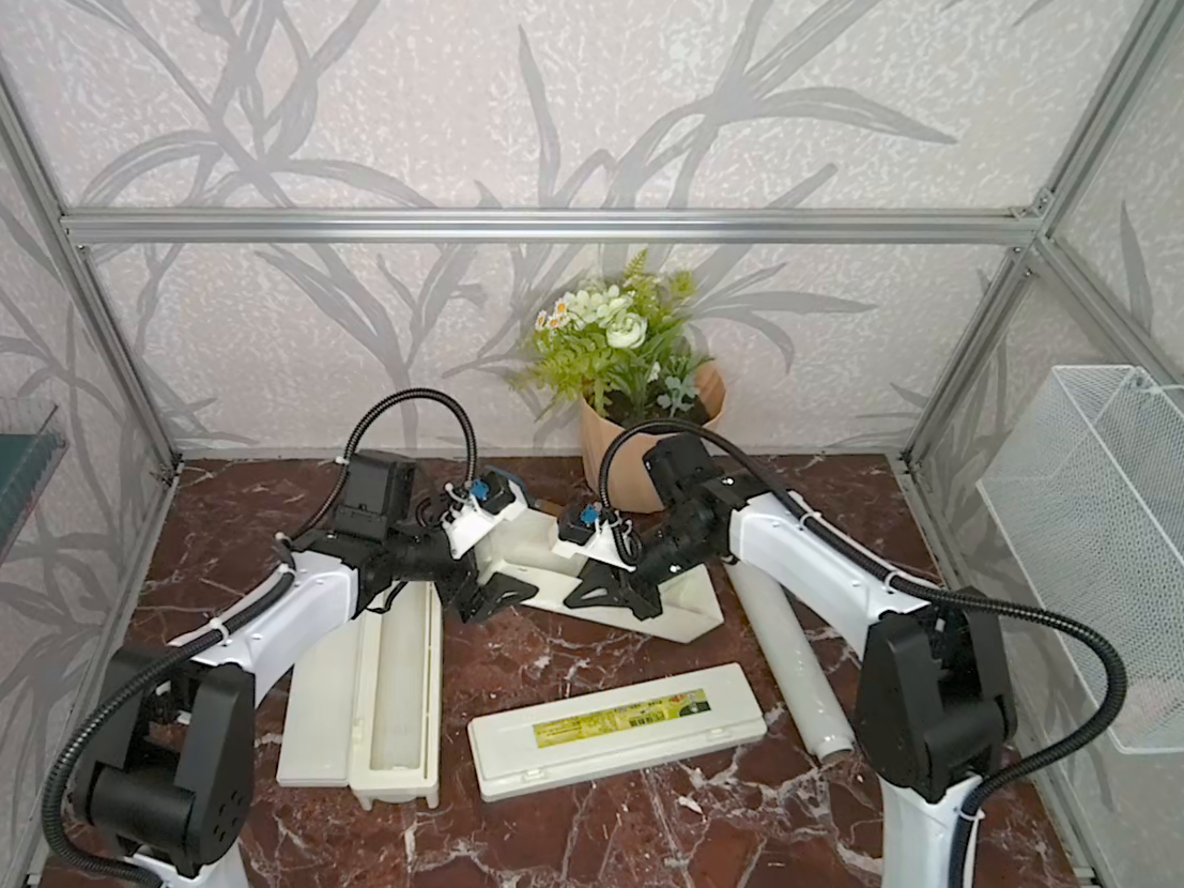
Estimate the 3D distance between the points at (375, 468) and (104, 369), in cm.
59.6
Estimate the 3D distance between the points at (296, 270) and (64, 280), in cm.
28.6
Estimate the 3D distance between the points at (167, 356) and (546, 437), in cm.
57.0
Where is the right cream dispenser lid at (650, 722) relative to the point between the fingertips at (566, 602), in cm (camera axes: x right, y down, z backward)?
10.0, 14.2, -2.5
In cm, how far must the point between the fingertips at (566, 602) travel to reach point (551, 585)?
4.3
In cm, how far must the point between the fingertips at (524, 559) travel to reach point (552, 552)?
8.4
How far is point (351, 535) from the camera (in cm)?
74.5
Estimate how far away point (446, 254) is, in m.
1.01
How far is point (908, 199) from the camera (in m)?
0.96
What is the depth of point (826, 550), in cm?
61.8
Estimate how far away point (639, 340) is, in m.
0.94
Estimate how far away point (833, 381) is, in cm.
117.9
